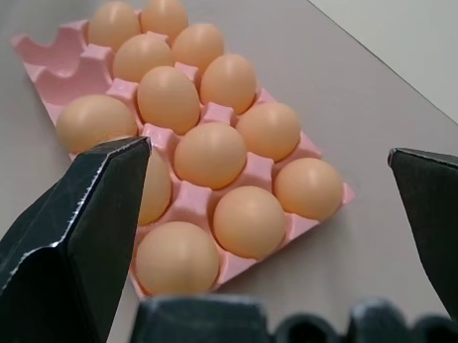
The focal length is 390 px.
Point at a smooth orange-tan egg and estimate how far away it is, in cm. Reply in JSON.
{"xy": [210, 155], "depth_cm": 22.3}
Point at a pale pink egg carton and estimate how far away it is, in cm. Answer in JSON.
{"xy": [71, 75], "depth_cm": 27.5}
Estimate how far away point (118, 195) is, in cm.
7.6
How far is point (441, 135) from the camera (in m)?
0.337
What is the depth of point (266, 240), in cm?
20.1
